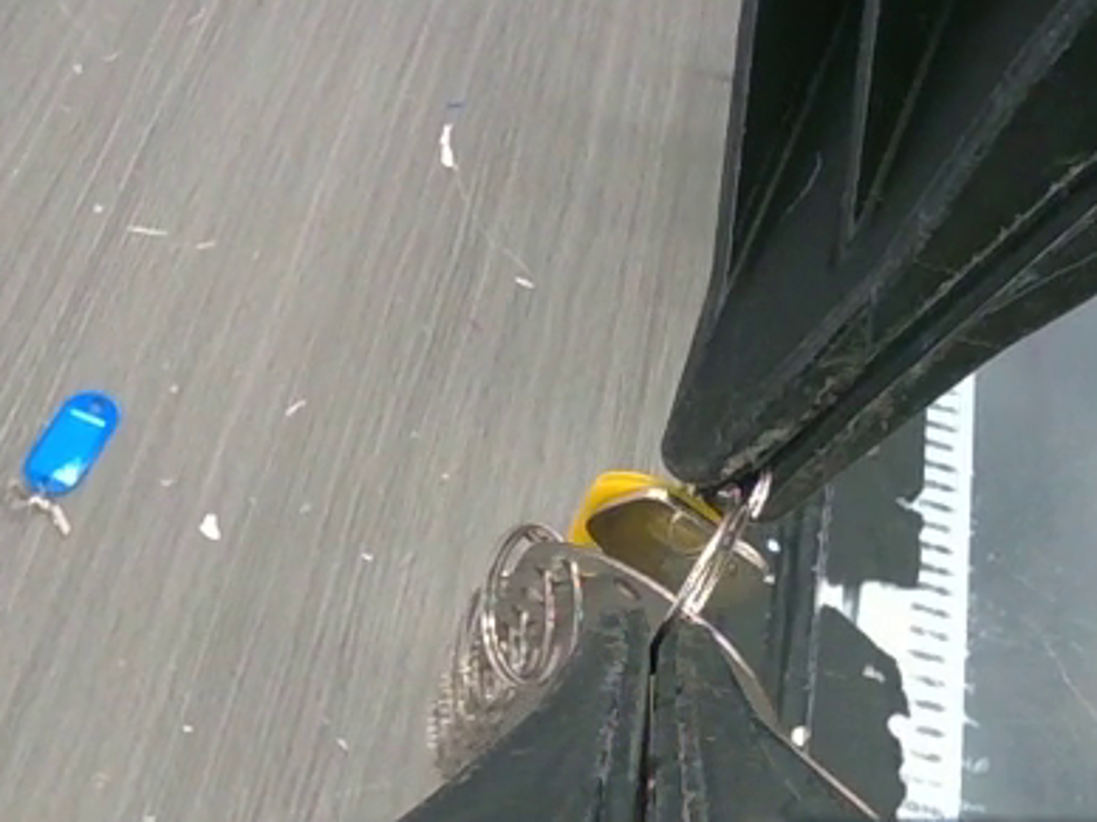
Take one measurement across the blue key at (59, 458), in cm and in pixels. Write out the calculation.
Physical span ≈ 5.0 cm
Edges: (34, 495), (106, 393)
Span in pixels = √((106 − 34)² + (495 − 393)²) = 125 px
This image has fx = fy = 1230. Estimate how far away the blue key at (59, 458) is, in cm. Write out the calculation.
Depth = focal length × physical span / span in pixels = 1230 × 5.0 / 125 = 49.2 cm
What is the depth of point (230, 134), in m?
0.586
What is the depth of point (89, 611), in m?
0.463
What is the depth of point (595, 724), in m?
0.103
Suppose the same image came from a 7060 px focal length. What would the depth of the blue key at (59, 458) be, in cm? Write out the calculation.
Depth = focal length × physical span / span in pixels = 7060 × 5.0 / 125 = 282.4 cm
